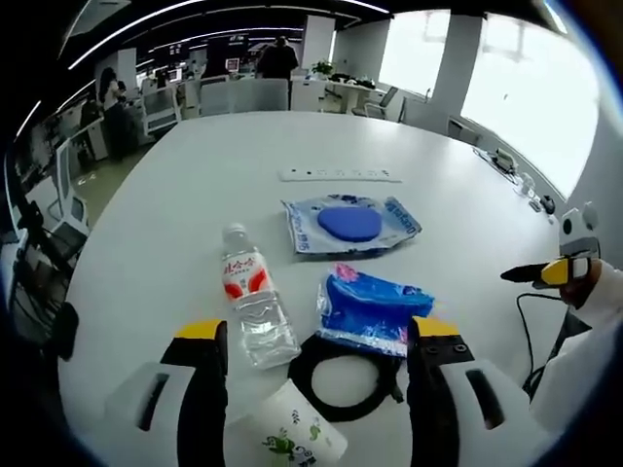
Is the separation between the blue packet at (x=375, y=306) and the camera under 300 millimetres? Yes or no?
Yes.
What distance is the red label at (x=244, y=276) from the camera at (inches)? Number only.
7.2
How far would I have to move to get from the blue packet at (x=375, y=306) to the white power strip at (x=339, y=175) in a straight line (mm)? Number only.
314
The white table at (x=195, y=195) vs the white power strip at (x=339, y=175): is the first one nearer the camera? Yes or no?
Yes.
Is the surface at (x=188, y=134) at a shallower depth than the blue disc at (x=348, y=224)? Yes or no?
No.
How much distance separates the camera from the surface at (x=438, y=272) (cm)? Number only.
28.5
